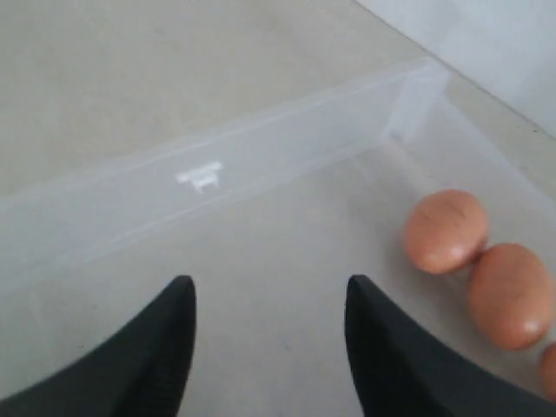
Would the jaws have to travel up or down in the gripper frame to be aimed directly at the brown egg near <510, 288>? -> Down
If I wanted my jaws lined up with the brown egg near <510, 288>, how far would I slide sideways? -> Right: 12 cm
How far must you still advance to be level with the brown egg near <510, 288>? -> 9 cm
